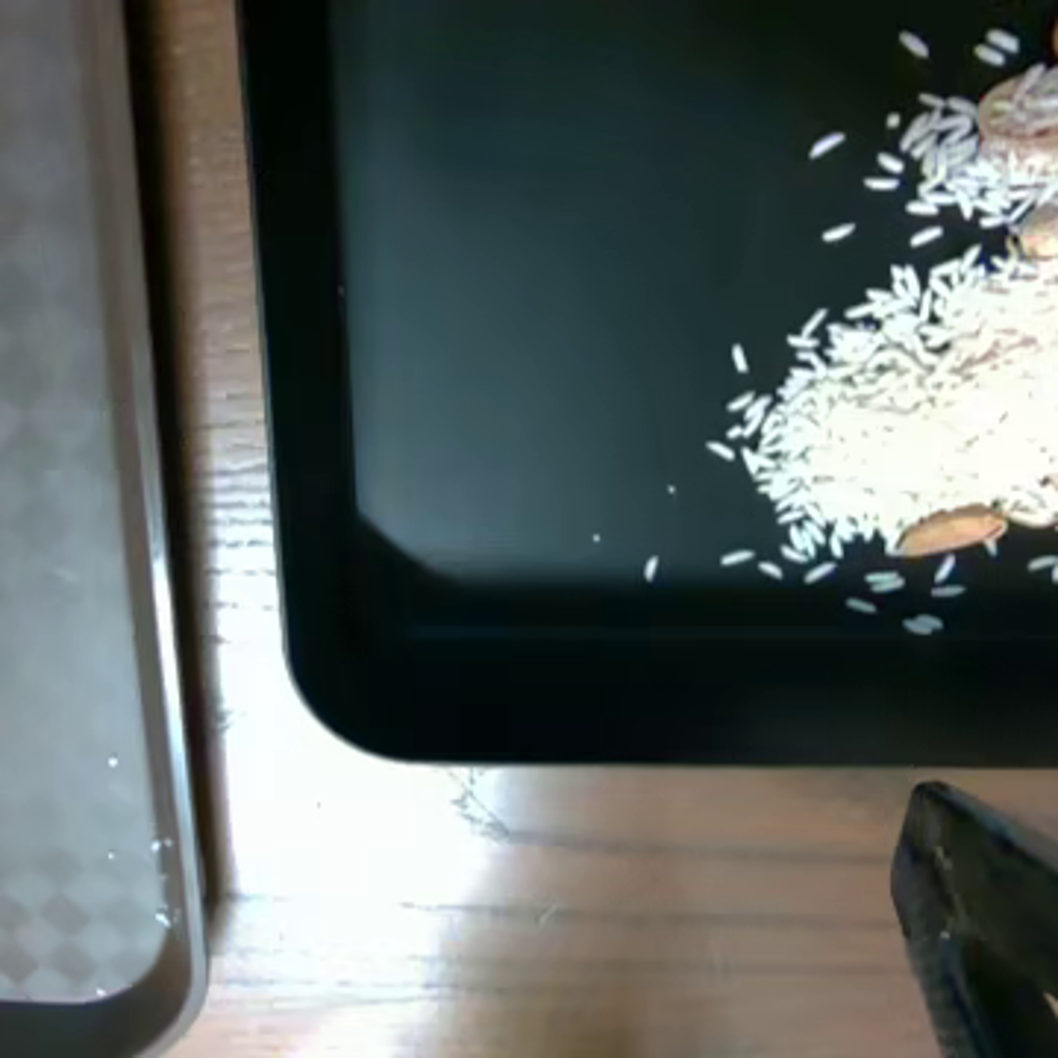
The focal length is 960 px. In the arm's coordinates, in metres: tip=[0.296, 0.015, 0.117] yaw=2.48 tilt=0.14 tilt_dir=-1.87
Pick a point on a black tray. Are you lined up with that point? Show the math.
Black tray: at (548, 204)
Spot straight below the gripper: (436, 511)
Error right in the image ~ 0.022 m
Error up in the image ~ 0.066 m
Image right, in the arm's axes = (cos(yaw), sin(yaw)) = (cos(2.48), sin(2.48)) = (-0.789, 0.614)
Image up, in the arm's axes = (-sin(yaw), cos(yaw)) = (-0.614, -0.789)
Move = error right * image right + error up * image up = 0.022 * (-0.789, 0.614) + 0.066 * (-0.614, -0.789) = (-0.058, -0.039) m
New position = tip + move = (0.296, 0.015) + (-0.058, -0.039) = (0.238, -0.024) m
Distance to move = sqrt((-0.058)**2 + (-0.039)**2) = 0.070 m
Lined up (within 0.02 m)? 0.070 >= 0.02, so no
